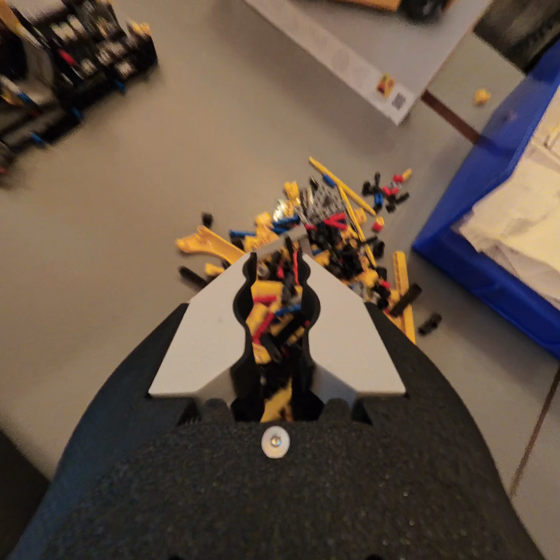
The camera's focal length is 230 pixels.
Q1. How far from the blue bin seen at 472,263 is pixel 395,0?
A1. 247 millimeters

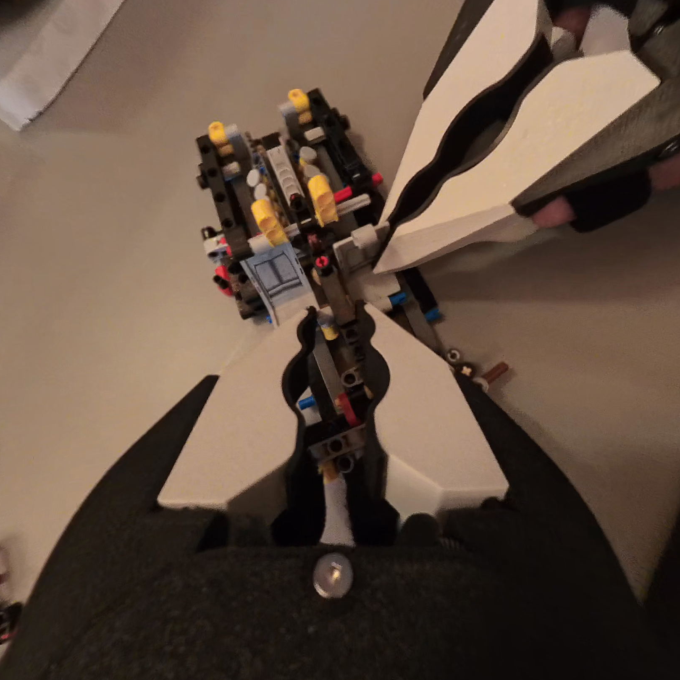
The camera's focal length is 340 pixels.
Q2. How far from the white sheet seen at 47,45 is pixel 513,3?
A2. 294 millimeters

